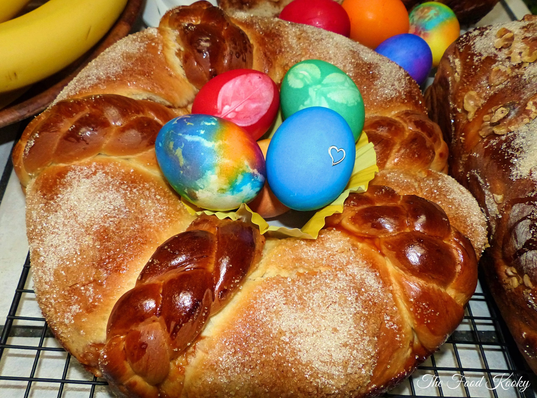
Is the dyed easter egg near (210, 161) located more distant from the camera compared to the orange dyed egg near (266, 195)? Answer in JSON.
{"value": false}

From this vantage point, how far off is the red dyed egg near (241, 100), in centimeters? A rough figure will do. Answer in JSON.
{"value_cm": 27}

quick q: the green dyed egg near (322, 92) under 70 centimetres from the cam? Answer in JSON.
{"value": true}

Compare the yellow paper cupcake liner with the surface at (402, 93): which one is closer to the camera? Answer in JSON.
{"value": "yellow paper cupcake liner"}

